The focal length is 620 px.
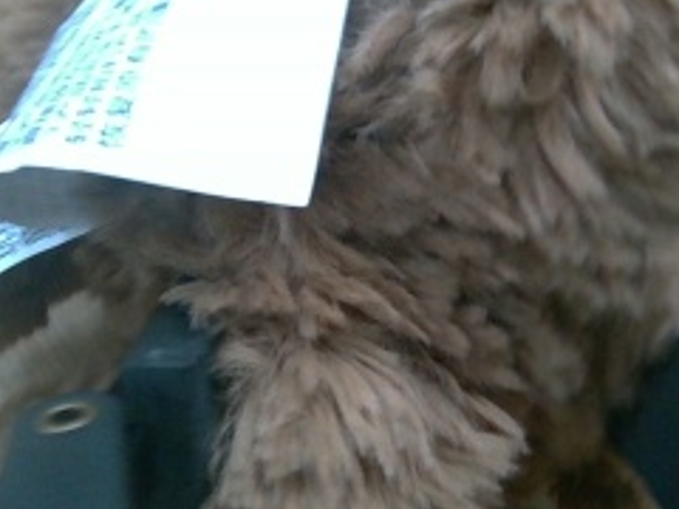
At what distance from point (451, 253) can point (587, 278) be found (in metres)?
0.017

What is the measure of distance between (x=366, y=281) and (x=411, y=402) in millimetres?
17

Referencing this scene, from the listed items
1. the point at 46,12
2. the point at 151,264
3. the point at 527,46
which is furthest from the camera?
the point at 46,12

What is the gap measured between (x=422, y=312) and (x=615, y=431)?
0.033 metres

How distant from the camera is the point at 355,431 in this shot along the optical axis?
0.074 m

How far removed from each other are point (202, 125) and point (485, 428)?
5.4cm

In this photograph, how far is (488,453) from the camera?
3.05 inches

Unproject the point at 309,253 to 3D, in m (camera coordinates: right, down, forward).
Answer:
(-0.004, 0.000, 0.083)

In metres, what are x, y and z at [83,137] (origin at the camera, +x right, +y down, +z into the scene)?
(-0.034, -0.015, 0.083)

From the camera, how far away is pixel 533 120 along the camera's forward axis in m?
0.075

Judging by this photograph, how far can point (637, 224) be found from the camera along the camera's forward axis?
0.075 meters

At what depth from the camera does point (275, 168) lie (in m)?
0.076

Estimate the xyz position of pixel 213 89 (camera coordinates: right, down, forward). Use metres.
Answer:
(-0.016, -0.021, 0.081)

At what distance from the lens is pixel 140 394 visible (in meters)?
0.073

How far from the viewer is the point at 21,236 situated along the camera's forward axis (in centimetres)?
10.3

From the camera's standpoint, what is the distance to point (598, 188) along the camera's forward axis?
0.074 metres

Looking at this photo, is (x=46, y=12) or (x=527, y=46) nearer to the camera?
(x=527, y=46)

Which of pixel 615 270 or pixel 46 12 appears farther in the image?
pixel 46 12

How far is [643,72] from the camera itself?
7.1cm

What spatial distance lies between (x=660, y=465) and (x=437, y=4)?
2.59 inches

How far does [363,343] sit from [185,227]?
3.1 cm

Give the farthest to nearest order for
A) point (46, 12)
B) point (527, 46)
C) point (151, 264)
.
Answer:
point (46, 12) → point (151, 264) → point (527, 46)
